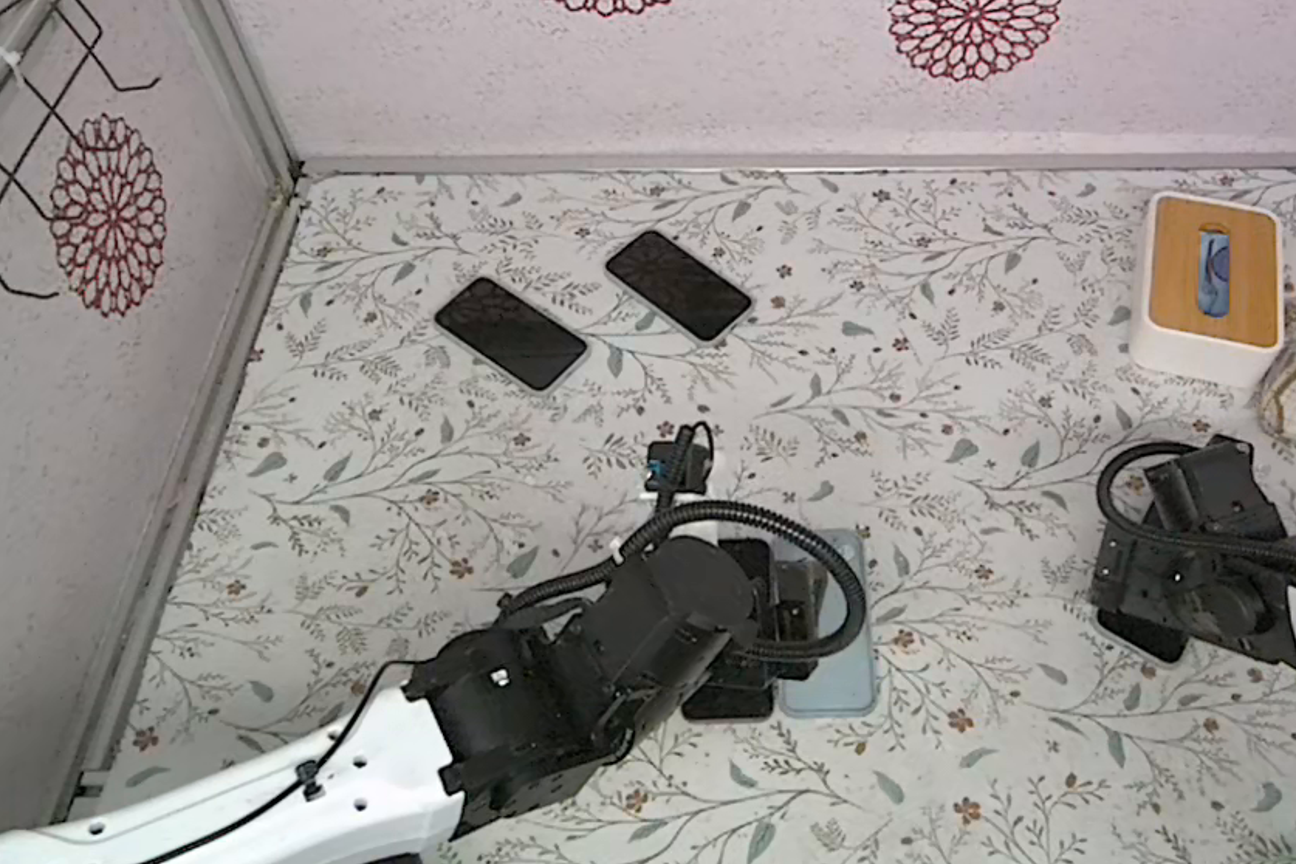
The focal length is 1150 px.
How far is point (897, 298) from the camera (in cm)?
112.9
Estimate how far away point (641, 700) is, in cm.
58.0
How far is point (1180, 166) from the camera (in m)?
1.246
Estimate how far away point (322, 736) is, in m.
0.513
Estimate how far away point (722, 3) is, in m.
1.132
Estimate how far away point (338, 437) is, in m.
1.028
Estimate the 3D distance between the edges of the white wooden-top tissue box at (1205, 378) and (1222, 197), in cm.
19.2
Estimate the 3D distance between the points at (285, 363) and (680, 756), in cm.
52.7
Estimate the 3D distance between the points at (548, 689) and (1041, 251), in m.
0.744
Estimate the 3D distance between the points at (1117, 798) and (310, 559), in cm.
66.0
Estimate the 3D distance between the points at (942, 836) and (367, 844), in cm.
45.3
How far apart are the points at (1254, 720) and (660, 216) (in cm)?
70.0
